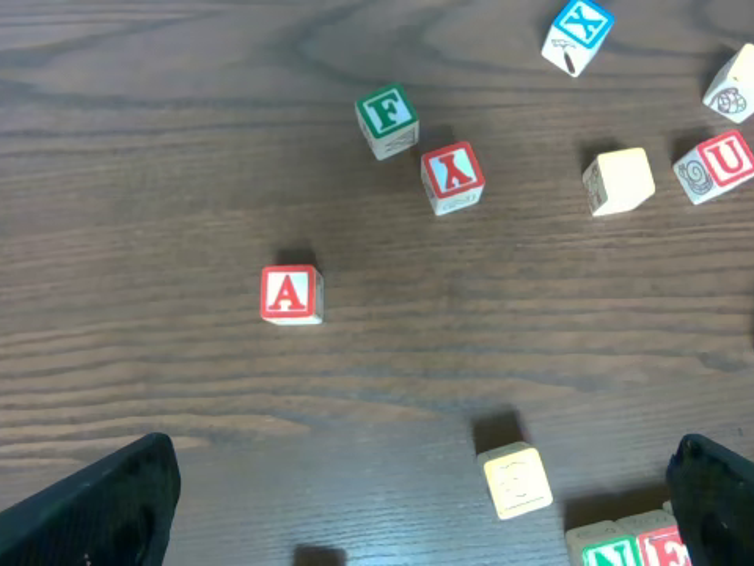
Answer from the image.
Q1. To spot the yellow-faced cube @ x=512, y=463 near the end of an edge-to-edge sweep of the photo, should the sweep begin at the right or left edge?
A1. Left

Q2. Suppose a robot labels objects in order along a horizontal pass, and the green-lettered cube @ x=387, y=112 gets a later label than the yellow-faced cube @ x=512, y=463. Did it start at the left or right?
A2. Right

